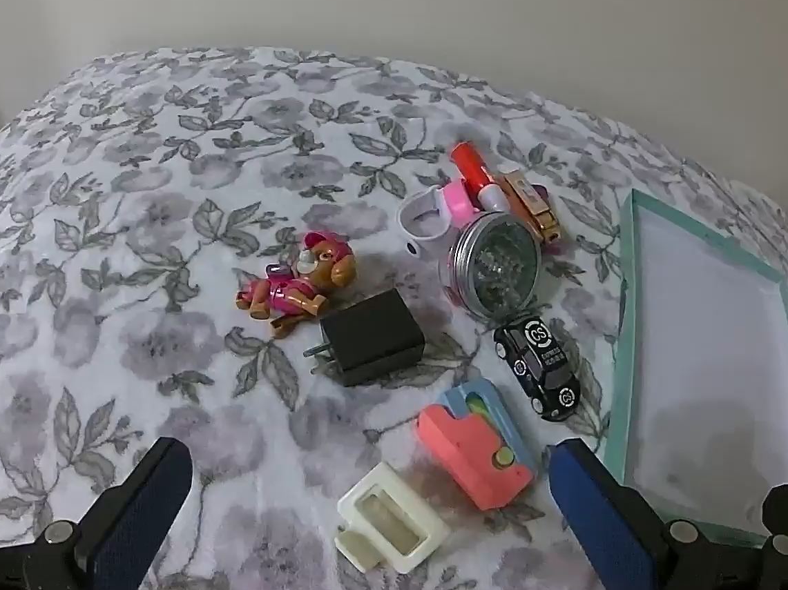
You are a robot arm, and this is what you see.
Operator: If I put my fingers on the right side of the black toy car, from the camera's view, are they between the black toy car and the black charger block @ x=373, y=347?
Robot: No.
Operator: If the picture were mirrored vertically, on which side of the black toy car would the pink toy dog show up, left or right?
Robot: Left.
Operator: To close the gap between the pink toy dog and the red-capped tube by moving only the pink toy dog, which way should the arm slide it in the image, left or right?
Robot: Right.
